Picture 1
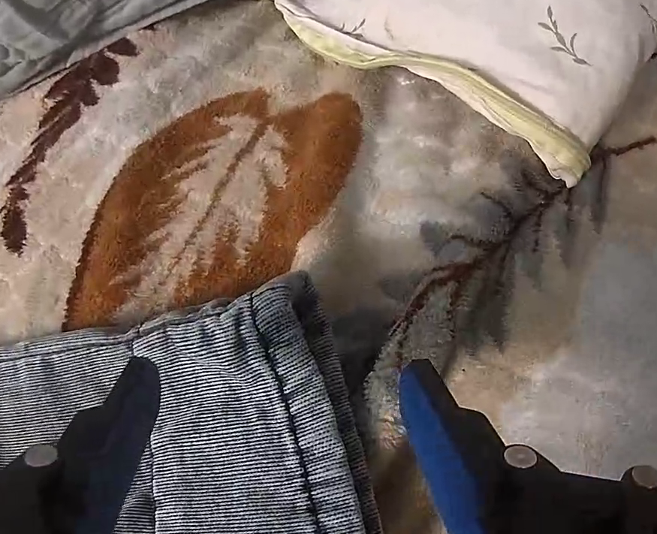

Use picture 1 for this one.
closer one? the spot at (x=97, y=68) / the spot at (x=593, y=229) spot at (x=593, y=229)
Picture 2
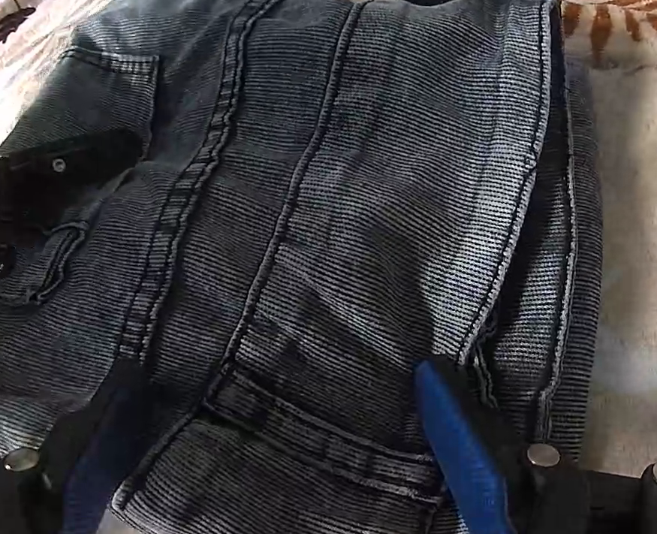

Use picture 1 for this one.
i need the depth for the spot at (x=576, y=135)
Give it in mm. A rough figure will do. 140
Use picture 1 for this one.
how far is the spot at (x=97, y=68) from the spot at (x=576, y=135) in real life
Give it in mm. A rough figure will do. 249
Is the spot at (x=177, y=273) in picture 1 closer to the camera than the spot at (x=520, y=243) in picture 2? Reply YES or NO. NO
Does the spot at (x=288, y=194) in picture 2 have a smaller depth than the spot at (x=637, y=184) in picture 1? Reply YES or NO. YES
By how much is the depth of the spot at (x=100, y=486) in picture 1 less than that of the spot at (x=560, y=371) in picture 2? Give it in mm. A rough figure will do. 32
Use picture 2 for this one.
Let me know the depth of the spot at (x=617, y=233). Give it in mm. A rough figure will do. 125
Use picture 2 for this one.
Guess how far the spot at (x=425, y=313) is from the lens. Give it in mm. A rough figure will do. 112
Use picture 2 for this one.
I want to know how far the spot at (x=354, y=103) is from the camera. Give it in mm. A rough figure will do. 131
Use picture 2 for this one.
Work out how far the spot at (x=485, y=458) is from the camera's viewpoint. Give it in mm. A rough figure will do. 76
